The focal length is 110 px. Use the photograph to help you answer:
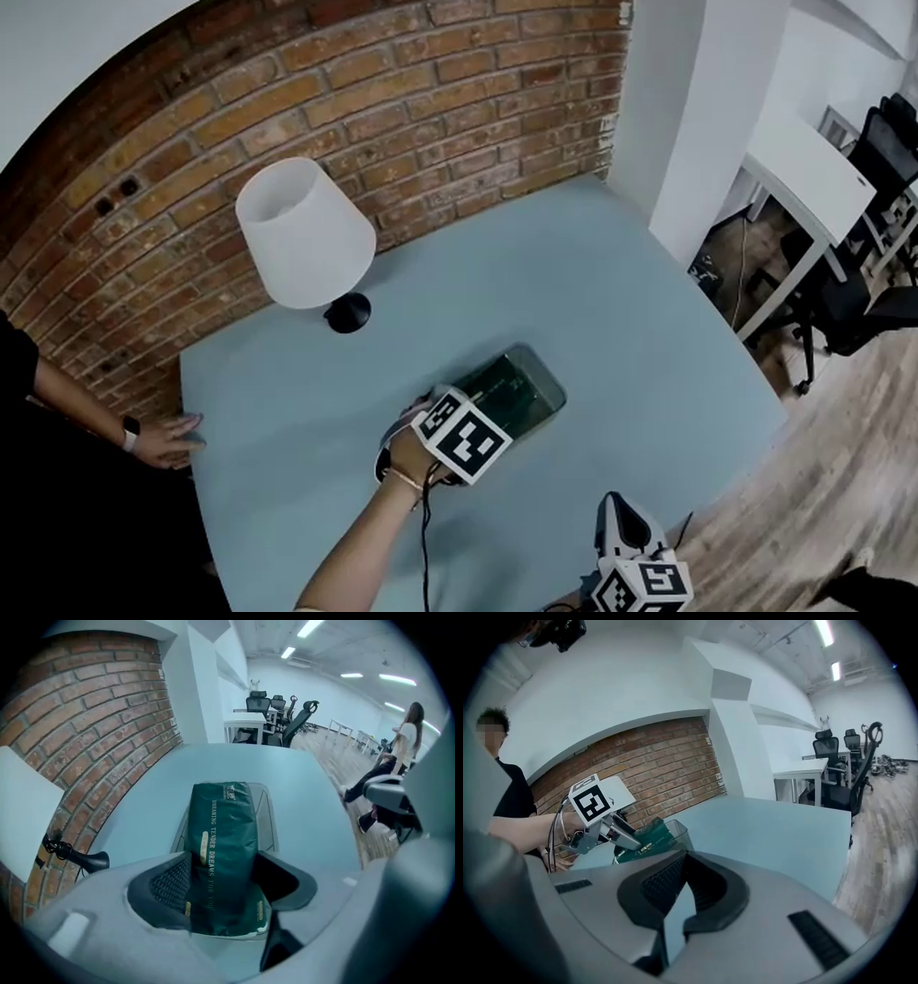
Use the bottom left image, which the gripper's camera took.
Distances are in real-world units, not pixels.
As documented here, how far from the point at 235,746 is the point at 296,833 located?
0.479 metres

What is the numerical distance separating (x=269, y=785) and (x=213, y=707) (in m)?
0.713

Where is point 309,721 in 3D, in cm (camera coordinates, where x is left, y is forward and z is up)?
(-362.7, 329.3, 341.2)

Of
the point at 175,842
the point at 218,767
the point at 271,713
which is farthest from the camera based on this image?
the point at 271,713

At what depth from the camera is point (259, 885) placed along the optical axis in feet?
0.255

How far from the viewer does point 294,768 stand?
36.9cm

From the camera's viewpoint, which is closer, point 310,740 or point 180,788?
point 180,788

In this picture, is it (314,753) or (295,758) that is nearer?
(295,758)

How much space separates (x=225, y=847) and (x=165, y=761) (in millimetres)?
554

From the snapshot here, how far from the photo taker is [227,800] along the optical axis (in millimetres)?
107

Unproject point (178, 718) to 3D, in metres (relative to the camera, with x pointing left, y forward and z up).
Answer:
(0.294, 0.548, 0.515)

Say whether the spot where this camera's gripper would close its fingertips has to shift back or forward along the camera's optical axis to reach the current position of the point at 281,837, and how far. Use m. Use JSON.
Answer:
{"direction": "forward", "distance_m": 0.104}

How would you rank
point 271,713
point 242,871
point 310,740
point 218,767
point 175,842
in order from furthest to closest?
1. point 310,740
2. point 271,713
3. point 218,767
4. point 175,842
5. point 242,871

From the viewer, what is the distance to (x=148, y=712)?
1.194ft

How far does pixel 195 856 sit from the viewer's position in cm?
8.6

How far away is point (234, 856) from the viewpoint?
0.281 ft

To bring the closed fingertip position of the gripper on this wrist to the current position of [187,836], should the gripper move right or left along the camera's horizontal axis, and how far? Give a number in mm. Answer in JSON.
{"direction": "left", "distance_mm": 45}

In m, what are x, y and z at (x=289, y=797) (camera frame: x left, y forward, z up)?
(-0.185, 0.283, 0.008)

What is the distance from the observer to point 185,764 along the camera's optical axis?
447mm

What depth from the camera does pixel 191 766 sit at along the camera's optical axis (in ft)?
1.394

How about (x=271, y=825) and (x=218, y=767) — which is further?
(x=218, y=767)

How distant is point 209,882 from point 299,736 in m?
4.125

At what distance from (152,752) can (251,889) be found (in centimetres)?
63.5

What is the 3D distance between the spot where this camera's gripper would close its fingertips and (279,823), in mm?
174

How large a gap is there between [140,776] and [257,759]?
1.739 ft

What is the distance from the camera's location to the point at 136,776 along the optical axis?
0.397 meters

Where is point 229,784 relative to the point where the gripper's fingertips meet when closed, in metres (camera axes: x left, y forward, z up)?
(0.004, 0.004, 0.070)
